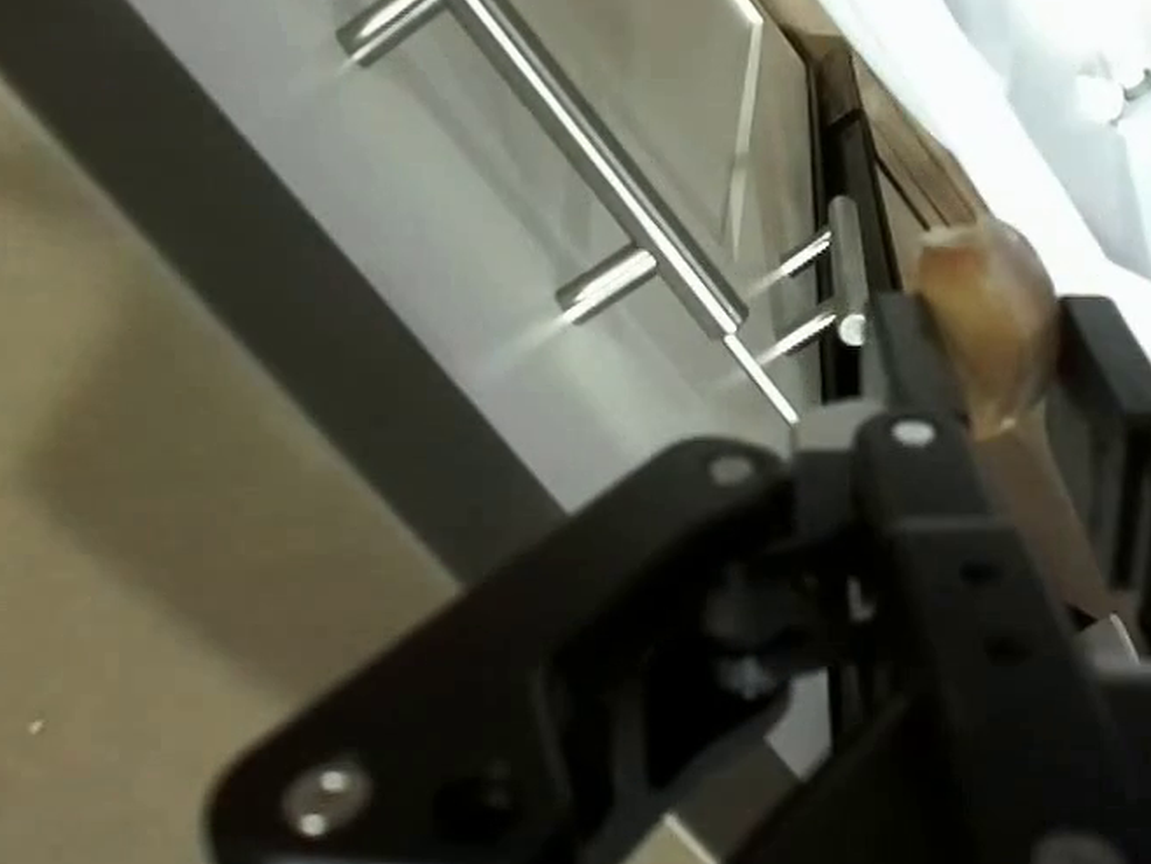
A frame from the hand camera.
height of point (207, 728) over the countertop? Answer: 0 mm
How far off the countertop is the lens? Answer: 156 mm
